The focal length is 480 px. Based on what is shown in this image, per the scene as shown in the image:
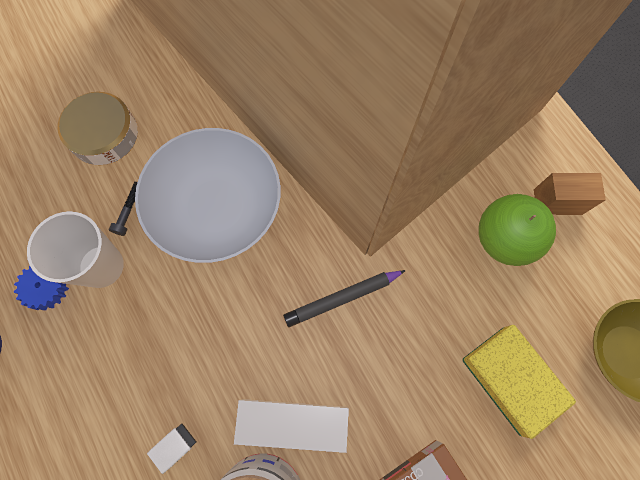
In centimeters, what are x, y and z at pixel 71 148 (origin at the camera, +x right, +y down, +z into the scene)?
(-28.9, -10.6, 55.6)

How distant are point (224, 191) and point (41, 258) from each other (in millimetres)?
204

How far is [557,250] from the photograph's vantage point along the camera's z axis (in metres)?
0.560

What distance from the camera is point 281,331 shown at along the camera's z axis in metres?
0.531

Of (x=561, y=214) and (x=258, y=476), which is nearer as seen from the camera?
(x=258, y=476)

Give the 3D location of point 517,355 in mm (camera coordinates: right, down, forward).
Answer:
(205, 120, 497)

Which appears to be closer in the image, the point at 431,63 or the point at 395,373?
the point at 431,63

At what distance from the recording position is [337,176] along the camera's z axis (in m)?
0.447

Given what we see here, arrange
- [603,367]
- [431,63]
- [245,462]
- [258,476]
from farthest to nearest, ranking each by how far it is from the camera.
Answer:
[603,367] → [245,462] → [258,476] → [431,63]

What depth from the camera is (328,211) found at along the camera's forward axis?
55.7 centimetres

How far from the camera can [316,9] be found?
277mm

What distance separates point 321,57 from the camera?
0.312 m

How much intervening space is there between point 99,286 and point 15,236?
128 mm

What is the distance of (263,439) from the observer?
18.45 inches

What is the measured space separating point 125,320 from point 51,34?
40.6cm

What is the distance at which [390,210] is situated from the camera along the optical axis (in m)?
0.407

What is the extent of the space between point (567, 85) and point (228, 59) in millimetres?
1314
